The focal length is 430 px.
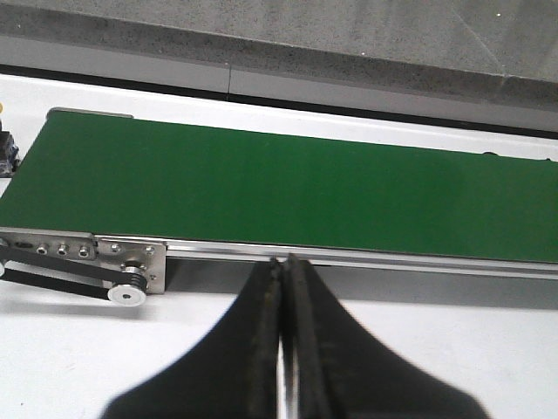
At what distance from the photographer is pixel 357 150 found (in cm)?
45.0

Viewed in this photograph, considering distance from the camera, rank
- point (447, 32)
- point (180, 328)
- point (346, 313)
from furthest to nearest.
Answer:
point (447, 32), point (180, 328), point (346, 313)

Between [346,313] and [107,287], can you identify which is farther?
[107,287]

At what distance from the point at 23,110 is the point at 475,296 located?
544 millimetres

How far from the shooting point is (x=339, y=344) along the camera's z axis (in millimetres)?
76

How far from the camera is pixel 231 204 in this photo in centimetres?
36.5

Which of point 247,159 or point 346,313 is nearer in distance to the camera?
point 346,313

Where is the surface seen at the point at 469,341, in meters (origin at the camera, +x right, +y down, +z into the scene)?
(0.170, 0.136, 0.387)

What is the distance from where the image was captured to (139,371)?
1.054ft

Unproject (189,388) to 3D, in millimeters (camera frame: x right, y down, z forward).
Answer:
(-13, 28, 62)

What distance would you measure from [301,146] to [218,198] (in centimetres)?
11.6

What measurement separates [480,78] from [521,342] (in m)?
0.353

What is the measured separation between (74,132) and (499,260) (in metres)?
0.396

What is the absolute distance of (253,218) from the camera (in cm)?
35.7

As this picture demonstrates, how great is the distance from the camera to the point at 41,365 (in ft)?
1.026

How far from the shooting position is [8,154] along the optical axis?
1.393 ft

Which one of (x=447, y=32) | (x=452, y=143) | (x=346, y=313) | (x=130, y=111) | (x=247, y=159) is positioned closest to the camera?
(x=346, y=313)

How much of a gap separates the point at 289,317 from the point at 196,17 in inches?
20.90

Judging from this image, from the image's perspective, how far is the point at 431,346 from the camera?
37.7 cm

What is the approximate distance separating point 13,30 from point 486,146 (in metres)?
0.646

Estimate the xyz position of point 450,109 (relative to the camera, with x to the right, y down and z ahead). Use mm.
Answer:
(252, -119, 636)

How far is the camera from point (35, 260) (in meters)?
0.304

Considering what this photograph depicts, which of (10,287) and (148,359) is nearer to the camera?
(148,359)
